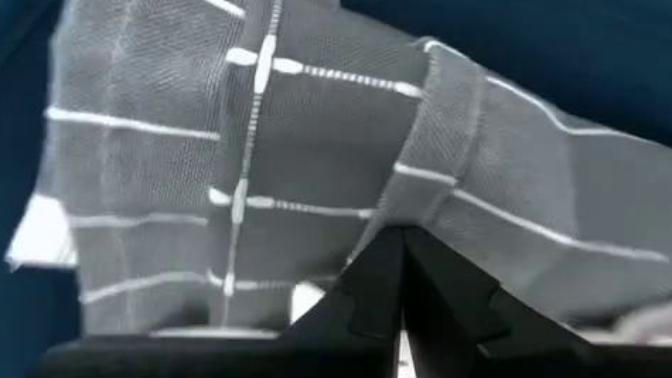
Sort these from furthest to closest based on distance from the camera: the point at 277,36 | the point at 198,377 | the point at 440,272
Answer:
the point at 277,36 → the point at 440,272 → the point at 198,377

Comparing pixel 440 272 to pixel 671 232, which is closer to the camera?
pixel 440 272

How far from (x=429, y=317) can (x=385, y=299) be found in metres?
0.01

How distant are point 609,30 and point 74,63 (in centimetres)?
13.9

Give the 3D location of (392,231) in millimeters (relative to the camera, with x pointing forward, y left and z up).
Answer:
(101, -12, -9)

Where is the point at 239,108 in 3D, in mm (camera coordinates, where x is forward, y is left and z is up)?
(107, 22, 19)

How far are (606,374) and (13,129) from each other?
0.15 meters

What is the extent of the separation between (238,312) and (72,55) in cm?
7.7

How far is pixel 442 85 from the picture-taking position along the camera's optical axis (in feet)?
0.35

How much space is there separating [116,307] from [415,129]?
0.10 metres

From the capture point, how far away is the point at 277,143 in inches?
4.27

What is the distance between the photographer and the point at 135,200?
0.12 metres

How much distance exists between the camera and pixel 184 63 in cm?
10.8

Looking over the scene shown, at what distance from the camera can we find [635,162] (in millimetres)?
124

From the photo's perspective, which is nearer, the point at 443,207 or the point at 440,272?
the point at 440,272

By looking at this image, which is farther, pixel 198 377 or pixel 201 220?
pixel 201 220

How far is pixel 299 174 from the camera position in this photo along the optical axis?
111mm

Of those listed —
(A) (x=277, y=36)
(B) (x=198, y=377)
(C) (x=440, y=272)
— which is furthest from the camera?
(A) (x=277, y=36)

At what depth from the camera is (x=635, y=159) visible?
124mm

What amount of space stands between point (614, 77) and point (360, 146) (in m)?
0.08

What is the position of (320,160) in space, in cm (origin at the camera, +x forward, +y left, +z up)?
(10.9, 0.4, 0.7)

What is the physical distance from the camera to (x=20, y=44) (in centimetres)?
11.8

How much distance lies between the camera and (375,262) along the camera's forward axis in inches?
3.26
